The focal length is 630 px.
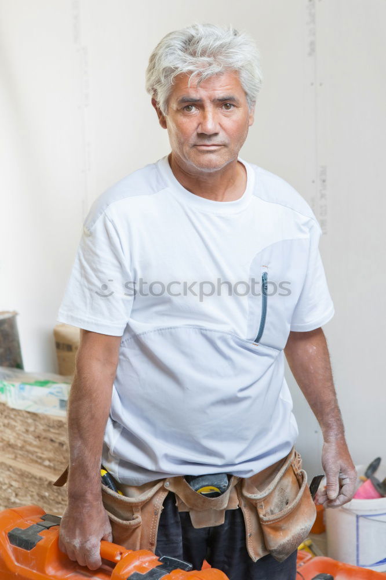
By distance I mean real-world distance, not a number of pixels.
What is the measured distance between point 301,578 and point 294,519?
0.71 meters

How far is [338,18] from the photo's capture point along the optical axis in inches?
94.4

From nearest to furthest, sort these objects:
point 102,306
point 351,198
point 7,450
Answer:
point 102,306, point 351,198, point 7,450

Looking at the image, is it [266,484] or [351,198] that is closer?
[266,484]

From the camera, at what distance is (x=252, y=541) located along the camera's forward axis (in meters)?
1.42

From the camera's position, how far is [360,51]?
7.75 feet

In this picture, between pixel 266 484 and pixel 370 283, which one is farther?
pixel 370 283

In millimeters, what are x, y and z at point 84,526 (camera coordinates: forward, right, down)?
(1296, -222, 485)

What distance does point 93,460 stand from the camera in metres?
1.30

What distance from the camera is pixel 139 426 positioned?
1.35 metres

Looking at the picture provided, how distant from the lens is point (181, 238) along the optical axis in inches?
51.4

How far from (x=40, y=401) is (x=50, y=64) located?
1.89 meters

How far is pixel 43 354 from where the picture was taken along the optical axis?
385cm

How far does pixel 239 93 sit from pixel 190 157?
17 cm

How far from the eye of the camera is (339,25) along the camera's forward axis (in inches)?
94.5

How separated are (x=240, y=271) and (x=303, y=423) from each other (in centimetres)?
161

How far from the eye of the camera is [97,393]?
129 cm

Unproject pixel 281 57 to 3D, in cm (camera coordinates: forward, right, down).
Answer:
(254, 36, -94)

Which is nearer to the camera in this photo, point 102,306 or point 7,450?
point 102,306

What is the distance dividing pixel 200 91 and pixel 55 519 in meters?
0.99

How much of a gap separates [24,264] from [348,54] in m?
2.38

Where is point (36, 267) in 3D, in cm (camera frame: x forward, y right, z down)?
(386, -96, -14)

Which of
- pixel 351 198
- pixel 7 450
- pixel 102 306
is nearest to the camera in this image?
pixel 102 306
